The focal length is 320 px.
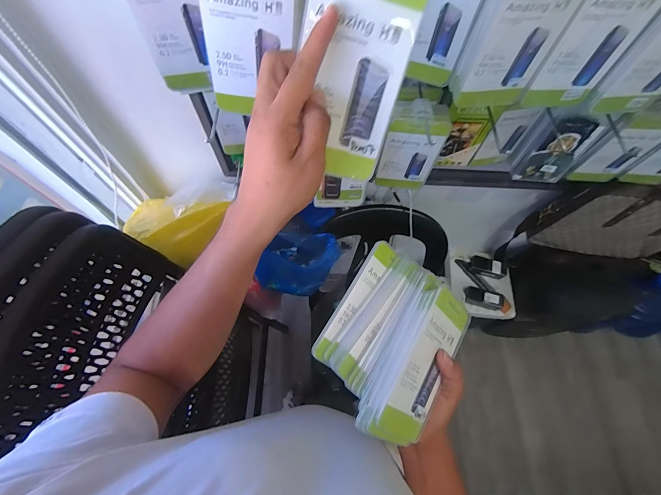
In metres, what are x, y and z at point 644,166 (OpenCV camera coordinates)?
(0.582, -0.151, 0.602)

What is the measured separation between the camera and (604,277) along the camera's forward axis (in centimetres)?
107.1

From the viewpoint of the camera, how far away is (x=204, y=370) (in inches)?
14.75

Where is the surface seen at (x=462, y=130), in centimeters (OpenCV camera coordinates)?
(22.5, -20.0, 55.4)

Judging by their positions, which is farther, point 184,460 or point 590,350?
point 590,350

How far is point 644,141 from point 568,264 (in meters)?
0.66

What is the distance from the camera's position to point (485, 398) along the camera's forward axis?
1.37m

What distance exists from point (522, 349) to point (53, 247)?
162.8 cm

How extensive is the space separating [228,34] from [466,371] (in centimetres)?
148.0

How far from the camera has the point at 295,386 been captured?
1379 millimetres

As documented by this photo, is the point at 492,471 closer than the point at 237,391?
No

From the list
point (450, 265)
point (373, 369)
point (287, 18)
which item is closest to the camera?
point (287, 18)

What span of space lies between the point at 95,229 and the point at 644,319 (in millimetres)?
1845

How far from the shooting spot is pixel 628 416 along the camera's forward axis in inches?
52.91

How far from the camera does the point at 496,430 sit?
132.3 cm

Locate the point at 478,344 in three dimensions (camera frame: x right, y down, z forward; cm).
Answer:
(64.7, 42.4, 141.1)

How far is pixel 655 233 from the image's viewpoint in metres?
0.80

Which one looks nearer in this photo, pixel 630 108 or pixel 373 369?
pixel 373 369

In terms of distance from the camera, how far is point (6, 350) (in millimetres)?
406

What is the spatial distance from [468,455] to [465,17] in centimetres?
150.0

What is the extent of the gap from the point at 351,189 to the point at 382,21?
314mm

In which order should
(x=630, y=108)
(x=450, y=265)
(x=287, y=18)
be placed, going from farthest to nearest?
(x=450, y=265), (x=630, y=108), (x=287, y=18)

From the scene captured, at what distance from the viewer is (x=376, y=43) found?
0.846 ft
